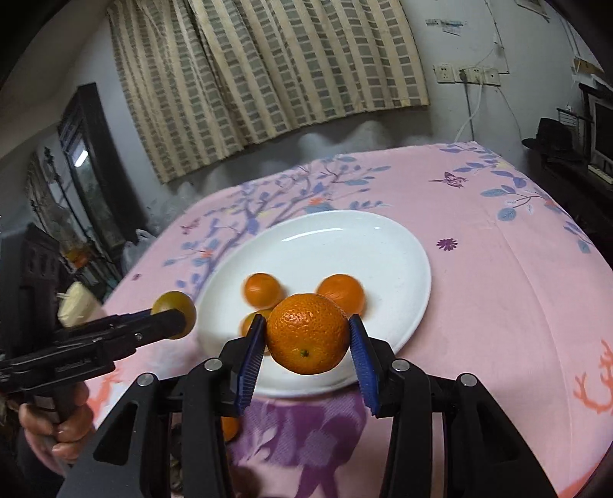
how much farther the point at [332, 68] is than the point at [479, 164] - 33 centimetres
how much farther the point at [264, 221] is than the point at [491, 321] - 28 centimetres
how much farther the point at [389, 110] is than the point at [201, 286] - 46 centimetres
